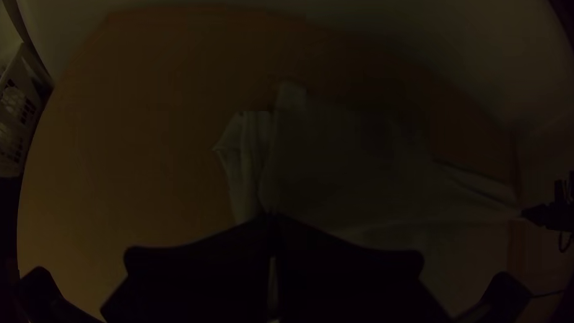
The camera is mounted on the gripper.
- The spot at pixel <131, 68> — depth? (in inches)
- Roughly 7.5 inches.
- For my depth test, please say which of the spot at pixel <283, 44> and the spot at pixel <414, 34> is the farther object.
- The spot at pixel <414, 34>, it's more distant.
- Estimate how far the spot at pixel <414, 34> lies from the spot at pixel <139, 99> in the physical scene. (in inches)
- Straight line: 17.4 inches.
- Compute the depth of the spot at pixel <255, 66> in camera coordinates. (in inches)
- Maybe 8.9 inches.
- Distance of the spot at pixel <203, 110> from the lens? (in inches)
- Close to 7.6 inches.
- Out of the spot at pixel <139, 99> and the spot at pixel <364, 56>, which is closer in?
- That would be the spot at pixel <139, 99>.
